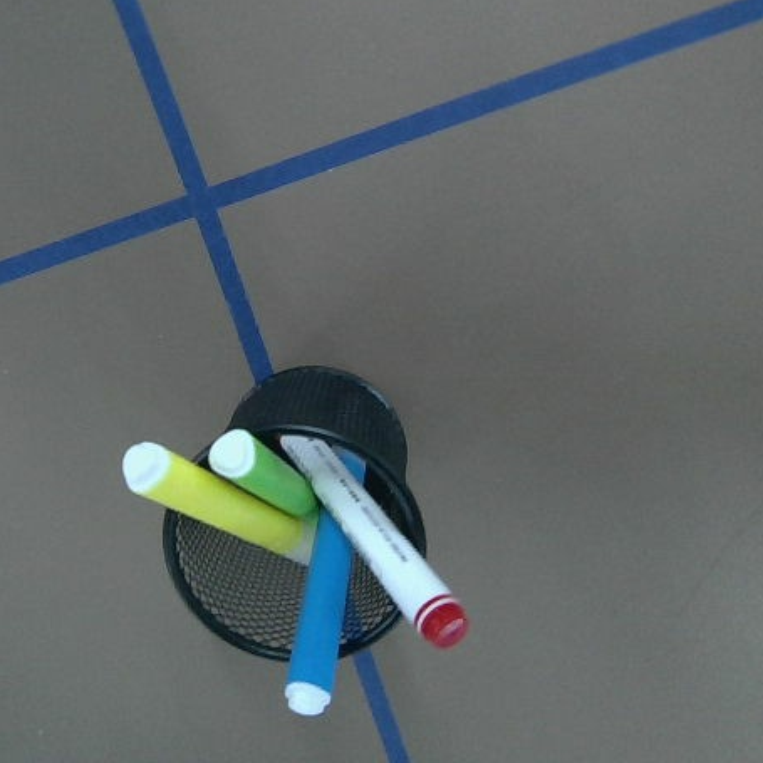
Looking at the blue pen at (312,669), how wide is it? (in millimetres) 13
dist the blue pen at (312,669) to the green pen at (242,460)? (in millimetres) 66
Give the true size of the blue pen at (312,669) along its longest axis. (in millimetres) 64
